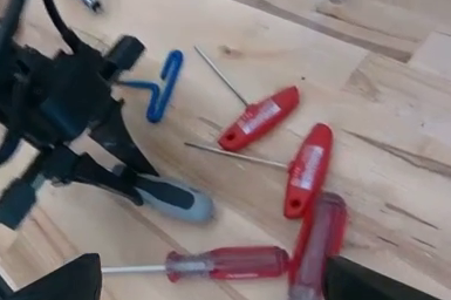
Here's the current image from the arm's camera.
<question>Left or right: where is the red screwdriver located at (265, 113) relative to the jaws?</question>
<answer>Right, I think.</answer>
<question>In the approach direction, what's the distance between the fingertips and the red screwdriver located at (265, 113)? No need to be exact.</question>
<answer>The red screwdriver located at (265, 113): 9in.</answer>
